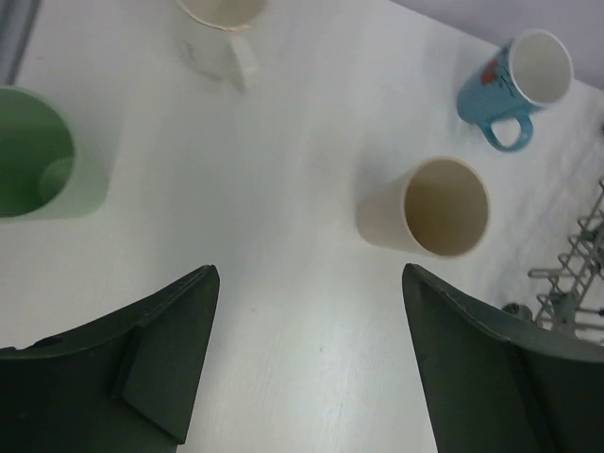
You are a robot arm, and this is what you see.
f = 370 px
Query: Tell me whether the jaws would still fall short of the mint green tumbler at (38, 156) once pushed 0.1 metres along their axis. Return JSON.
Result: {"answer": true}
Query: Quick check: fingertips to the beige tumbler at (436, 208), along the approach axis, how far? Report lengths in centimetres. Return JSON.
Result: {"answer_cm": 17.7}
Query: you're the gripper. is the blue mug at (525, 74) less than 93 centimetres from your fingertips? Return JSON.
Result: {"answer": true}
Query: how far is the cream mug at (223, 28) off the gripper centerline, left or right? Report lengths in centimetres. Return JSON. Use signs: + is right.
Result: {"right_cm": -6.9}
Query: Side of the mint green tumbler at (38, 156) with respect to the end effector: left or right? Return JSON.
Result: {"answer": "left"}
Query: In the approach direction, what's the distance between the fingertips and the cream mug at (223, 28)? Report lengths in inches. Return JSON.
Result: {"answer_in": 8.8}
